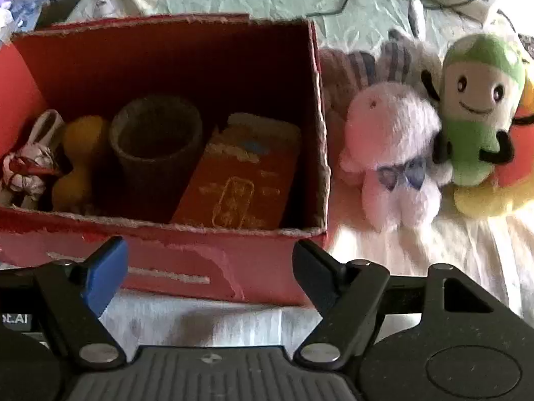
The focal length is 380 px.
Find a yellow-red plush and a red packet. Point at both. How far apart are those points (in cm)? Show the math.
Yellow-red plush: pixel (526, 167), depth ~ 24.8 cm
Red packet: pixel (243, 177), depth ~ 30.7 cm
Difference in the image plane ~ 25.2 cm
Depth difference = 30.7 - 24.8 = 5.9 cm
Distance = sqrt(difference in the image plane**2 + depth difference**2) = sqrt(25.2**2 + 5.9**2) = 25.9 cm
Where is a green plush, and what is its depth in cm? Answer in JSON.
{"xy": [476, 111], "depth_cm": 24.7}
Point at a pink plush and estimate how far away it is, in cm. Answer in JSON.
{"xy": [395, 152], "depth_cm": 25.8}
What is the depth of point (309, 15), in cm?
50.1
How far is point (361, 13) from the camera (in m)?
0.518
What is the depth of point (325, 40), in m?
0.483
